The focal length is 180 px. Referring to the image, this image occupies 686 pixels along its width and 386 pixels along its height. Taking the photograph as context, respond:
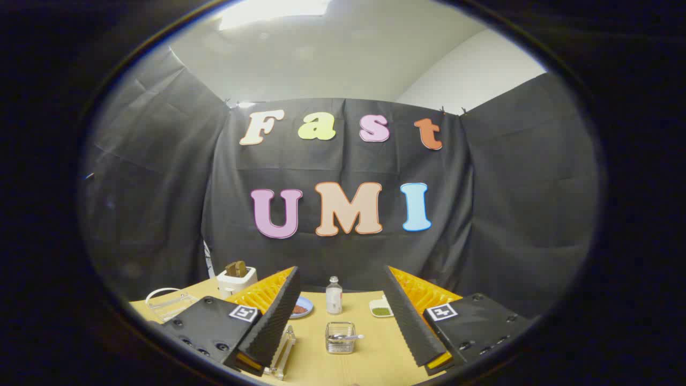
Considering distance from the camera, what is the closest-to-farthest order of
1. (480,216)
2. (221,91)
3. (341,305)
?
(341,305)
(480,216)
(221,91)

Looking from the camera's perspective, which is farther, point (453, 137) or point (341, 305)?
point (453, 137)

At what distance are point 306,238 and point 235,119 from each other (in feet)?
3.90

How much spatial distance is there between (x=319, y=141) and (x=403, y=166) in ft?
1.80

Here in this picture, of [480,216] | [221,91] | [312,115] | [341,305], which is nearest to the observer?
[341,305]

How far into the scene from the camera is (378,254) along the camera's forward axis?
873 millimetres

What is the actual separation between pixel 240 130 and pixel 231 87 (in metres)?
1.94

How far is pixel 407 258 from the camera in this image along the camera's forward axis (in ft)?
2.83

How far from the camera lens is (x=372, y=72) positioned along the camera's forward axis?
2.02m

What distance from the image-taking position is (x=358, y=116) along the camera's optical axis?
1.11 meters

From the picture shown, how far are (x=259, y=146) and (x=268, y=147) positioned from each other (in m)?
0.07

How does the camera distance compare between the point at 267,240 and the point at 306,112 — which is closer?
the point at 267,240

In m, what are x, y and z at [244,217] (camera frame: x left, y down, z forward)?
(0.588, 0.116, 0.896)

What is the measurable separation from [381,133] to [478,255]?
3.621 feet

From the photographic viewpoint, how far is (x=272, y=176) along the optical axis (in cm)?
96.1

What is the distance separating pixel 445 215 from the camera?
0.91 m

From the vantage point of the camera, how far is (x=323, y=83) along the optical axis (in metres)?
2.21

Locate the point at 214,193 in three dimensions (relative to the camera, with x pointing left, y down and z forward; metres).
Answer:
(0.850, -0.046, 0.906)

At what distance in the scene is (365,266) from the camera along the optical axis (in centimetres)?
86.0

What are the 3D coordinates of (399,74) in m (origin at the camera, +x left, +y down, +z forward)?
(-0.870, -2.333, 2.040)

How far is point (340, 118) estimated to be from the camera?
1.08 m

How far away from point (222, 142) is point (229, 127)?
0.539 ft

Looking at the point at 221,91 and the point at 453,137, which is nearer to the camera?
the point at 453,137
